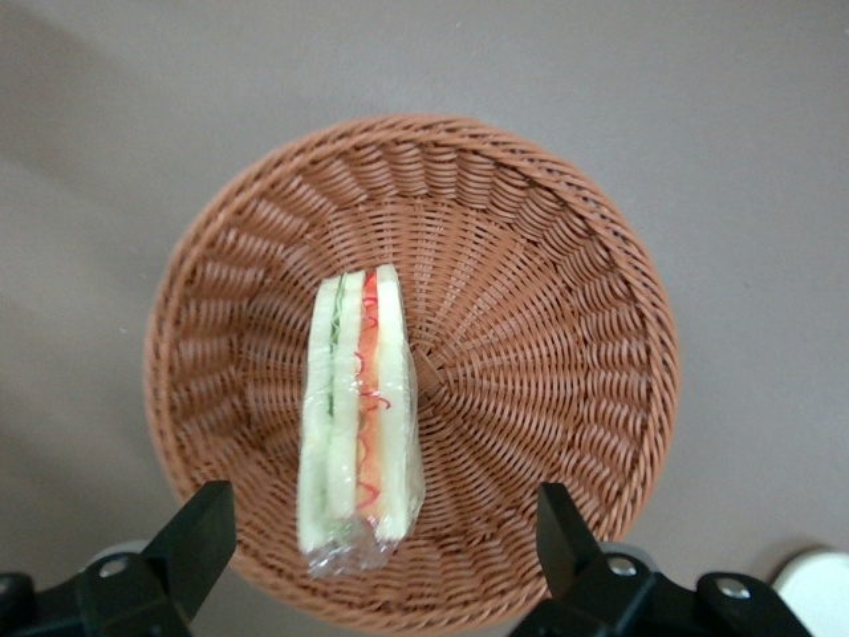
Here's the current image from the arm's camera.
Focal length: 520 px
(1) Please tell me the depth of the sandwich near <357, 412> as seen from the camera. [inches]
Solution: Approximately 9.4 in.
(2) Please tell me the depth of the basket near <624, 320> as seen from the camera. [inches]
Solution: Approximately 11.3 in.
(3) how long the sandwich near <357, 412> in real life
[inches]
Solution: Approximately 6.0 in.
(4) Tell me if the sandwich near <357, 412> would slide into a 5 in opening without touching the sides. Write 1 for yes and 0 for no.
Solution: 1
